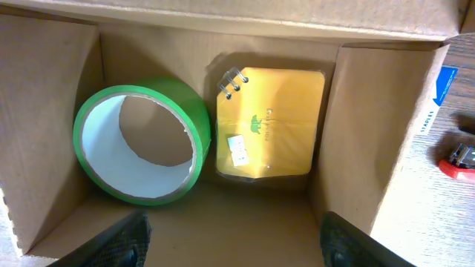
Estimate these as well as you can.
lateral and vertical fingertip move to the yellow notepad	2.4 cm right and 0.8 cm up
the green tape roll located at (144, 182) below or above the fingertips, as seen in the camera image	above
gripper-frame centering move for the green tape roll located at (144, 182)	7.4 cm left and 4.7 cm down
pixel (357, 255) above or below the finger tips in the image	below
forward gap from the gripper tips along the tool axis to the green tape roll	8.8 cm
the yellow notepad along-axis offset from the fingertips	9.5 cm
